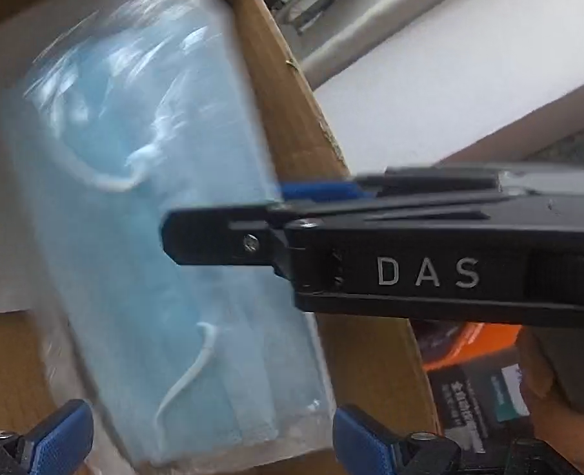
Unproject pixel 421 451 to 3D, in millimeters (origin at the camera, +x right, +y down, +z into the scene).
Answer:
(29, 44, 94)

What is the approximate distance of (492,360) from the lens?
717mm

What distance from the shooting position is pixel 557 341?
0.135 meters

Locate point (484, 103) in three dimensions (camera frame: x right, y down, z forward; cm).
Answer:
(35.2, -24.6, 80.6)

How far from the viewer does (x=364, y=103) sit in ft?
3.135

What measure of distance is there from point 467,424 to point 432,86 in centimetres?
60.6

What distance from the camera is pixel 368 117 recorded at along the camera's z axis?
37.50 inches

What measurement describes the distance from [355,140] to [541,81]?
397 millimetres

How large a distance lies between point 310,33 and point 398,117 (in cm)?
33.0

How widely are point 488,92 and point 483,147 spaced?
0.117m

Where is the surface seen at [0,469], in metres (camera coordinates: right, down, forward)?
(-0.054, 0.043, 0.072)

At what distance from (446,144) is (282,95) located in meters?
0.717

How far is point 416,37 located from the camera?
2.850ft

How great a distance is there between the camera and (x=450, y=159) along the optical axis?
0.885 metres

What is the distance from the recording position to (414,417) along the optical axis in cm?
18.6

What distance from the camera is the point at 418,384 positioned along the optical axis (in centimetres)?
18.6

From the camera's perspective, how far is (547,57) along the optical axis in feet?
2.368

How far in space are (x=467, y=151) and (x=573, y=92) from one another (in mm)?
244
